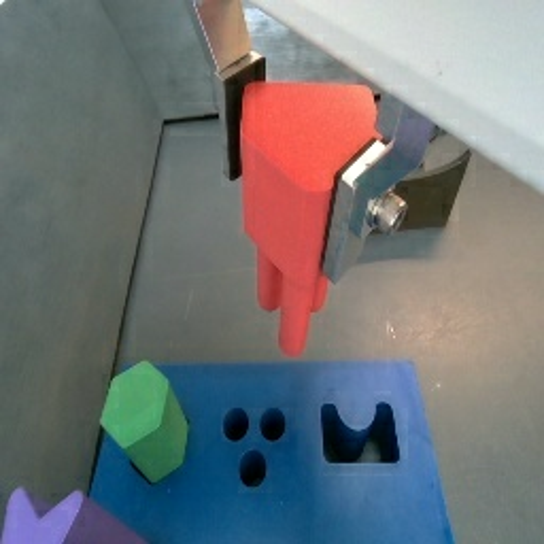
I'm trying to tell which is farther from the camera, the spot at x=309, y=117 or the spot at x=145, y=353.
(A) the spot at x=145, y=353
(B) the spot at x=309, y=117
A
The spot at x=147, y=409 — depth?
(A) 4.9 inches
(B) 3.2 inches
(C) 11.9 inches
(D) 7.7 inches
D
Determine whether the spot at x=298, y=151 is positioned farther from the camera than the spot at x=41, y=92.
(A) Yes
(B) No
B
From where this photo was taken, how far away is the spot at x=122, y=268?
(A) 14.5 inches
(B) 10.2 inches
A
